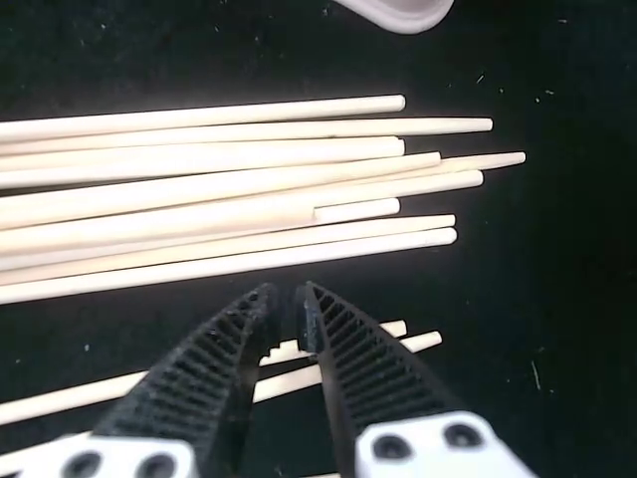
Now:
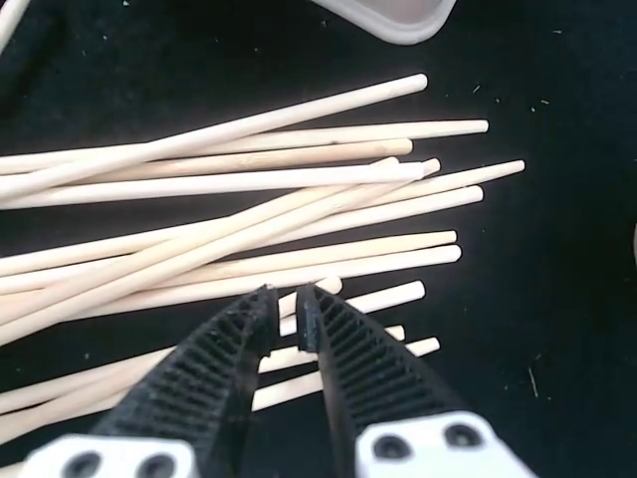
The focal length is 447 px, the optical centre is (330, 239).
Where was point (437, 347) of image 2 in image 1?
[439, 340]
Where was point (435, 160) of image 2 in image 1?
[435, 152]
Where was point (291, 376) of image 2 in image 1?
[291, 369]
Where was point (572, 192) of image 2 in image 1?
[576, 184]
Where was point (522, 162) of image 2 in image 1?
[523, 154]
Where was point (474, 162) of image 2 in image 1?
[474, 150]
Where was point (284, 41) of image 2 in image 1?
[284, 30]
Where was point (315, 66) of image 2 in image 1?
[315, 55]
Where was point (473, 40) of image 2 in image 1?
[476, 30]
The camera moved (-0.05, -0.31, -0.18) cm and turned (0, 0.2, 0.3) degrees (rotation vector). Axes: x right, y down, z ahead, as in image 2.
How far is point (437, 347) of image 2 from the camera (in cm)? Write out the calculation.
Match in image 1: (439, 340)
Lens distortion: small
Without the rotation = (439, 340) rotated by (0, -0.2, -0.3) degrees = (438, 339)
Parallax in y = 339 − 347 = -8 px, too small to triangulate
Depth by eye ≈ 15.6 cm
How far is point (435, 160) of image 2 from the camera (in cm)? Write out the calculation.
Match in image 1: (435, 152)
Lens distortion: small
Without the rotation = (435, 152) rotated by (0, -0.2, -0.3) degrees = (433, 152)
Parallax in y = 152 − 160 = -8 px, too small to triangulate
Depth by eye ≈ 16.6 cm
